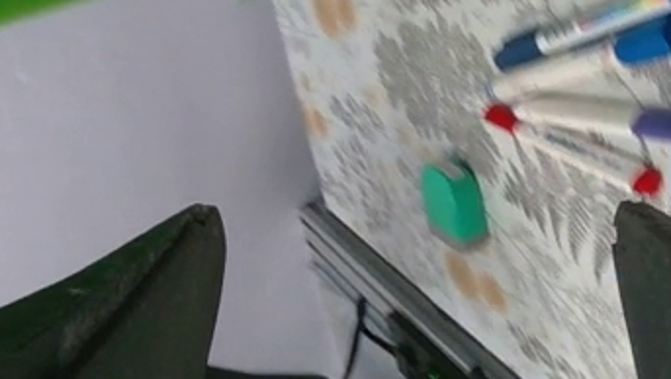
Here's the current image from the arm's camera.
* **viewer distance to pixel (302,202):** 94.0 cm
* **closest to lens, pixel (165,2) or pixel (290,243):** pixel (165,2)
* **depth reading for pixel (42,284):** 84.9 cm
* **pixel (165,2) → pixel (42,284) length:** 29.4 cm
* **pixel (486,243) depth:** 53.7 cm
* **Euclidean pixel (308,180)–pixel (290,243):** 7.3 cm
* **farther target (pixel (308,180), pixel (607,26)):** pixel (308,180)
